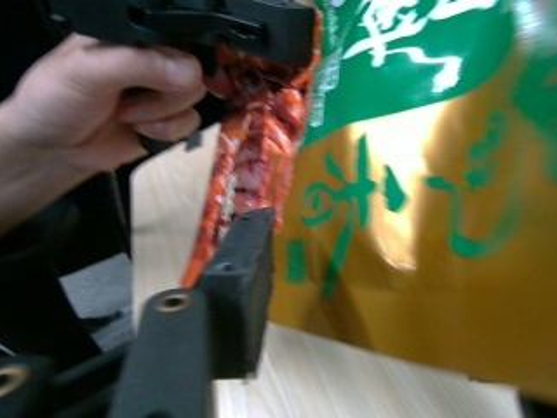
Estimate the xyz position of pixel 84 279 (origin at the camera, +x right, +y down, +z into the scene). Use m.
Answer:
(-0.694, 0.254, 1.423)

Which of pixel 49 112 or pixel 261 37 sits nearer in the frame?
pixel 261 37

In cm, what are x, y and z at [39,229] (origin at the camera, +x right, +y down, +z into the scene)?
(-21.6, 1.8, 36.2)

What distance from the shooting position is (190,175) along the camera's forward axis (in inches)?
16.33

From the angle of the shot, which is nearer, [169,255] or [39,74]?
[39,74]

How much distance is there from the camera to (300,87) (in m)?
0.168

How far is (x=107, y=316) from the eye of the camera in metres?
1.304

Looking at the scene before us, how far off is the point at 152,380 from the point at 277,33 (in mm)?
139

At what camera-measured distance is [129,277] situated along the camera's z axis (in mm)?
1435

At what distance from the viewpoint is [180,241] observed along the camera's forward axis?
0.334 metres

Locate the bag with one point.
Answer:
(484, 199)

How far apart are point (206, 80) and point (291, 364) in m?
0.158

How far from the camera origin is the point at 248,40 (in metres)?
0.160

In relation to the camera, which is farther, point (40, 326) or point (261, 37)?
point (40, 326)

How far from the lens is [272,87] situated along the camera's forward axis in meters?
0.176

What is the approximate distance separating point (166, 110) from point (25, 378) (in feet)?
0.582

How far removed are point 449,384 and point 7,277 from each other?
0.369 m

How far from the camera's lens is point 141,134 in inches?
9.28
